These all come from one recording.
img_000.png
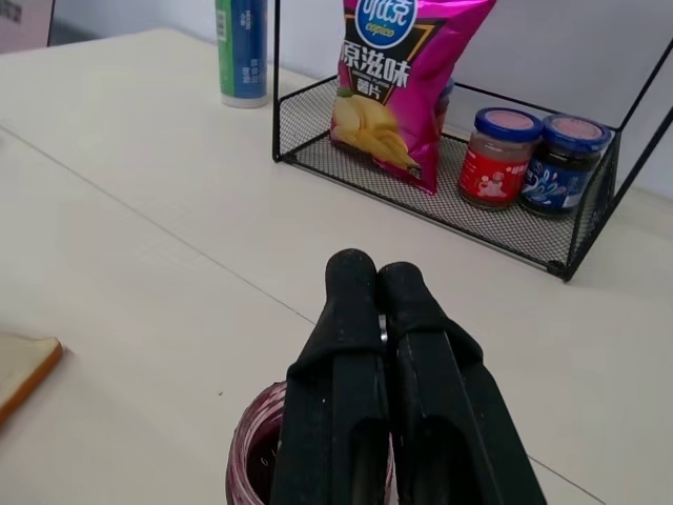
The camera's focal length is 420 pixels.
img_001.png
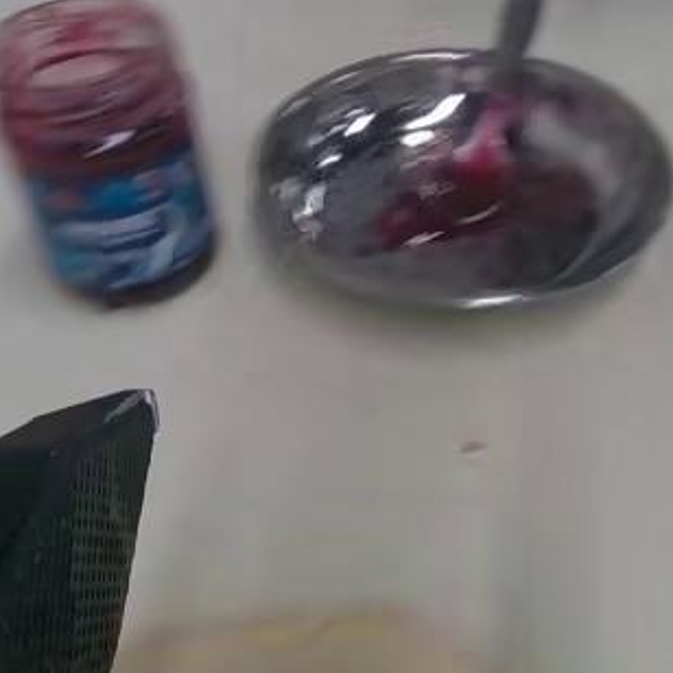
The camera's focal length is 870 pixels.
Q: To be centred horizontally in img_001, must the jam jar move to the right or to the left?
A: Right
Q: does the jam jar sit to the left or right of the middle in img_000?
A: Right
